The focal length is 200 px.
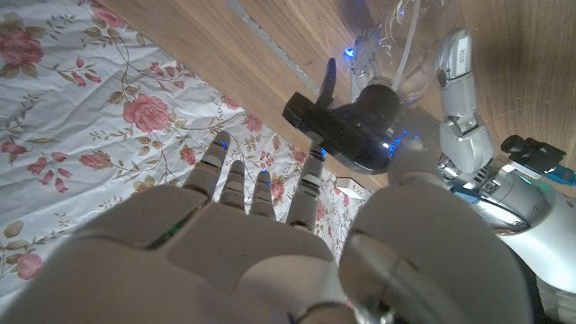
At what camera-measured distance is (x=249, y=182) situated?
591 mm

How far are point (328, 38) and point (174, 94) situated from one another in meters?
0.381

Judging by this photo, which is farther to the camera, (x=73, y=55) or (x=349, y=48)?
(x=73, y=55)

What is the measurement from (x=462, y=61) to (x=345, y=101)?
0.287 meters

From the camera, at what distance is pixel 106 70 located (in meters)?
0.408

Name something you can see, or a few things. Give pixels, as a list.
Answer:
- black nozzle [346,126]

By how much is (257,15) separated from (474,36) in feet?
0.968

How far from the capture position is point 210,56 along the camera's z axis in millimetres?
435

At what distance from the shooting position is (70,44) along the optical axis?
376mm

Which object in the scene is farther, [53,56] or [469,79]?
[53,56]

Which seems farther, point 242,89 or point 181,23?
point 242,89

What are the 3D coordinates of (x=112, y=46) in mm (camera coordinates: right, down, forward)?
(-367, -233, 414)

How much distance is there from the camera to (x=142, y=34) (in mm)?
439

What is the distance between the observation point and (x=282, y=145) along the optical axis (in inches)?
27.10

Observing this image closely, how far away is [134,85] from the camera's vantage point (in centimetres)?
43.6

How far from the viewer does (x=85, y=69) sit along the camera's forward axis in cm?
38.9

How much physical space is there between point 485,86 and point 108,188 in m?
0.689

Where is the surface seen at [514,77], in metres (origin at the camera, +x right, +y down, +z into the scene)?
(0.309, -0.117, 0.279)
